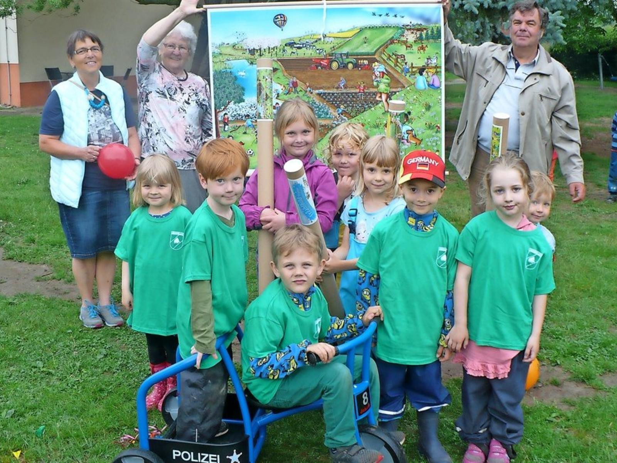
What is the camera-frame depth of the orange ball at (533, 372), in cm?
443.0
